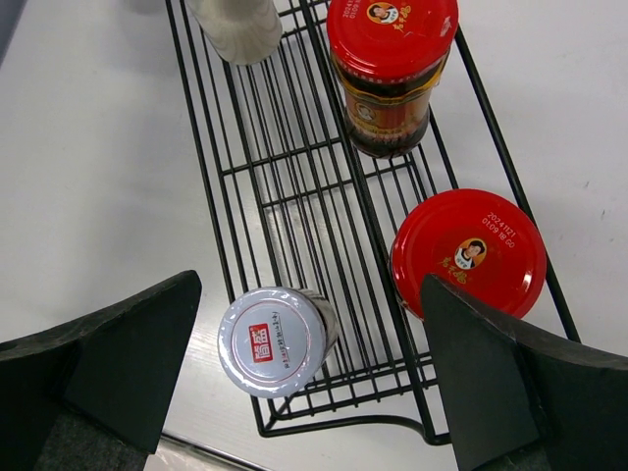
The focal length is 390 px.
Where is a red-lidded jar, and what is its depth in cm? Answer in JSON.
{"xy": [465, 235], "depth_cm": 17.1}
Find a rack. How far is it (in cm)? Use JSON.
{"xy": [308, 213], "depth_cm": 46.4}
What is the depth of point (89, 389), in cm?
8.2
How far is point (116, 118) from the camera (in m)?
0.523
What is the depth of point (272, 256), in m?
0.459
